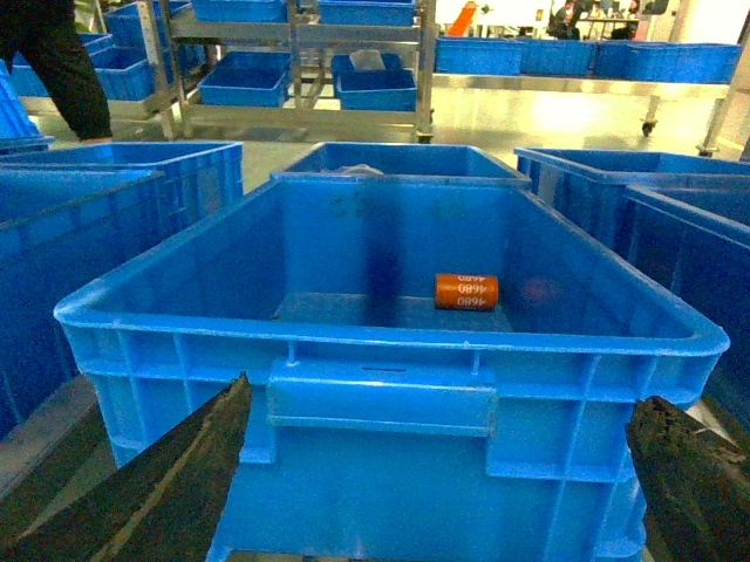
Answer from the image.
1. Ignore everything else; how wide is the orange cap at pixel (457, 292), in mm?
Approximately 43 millimeters.
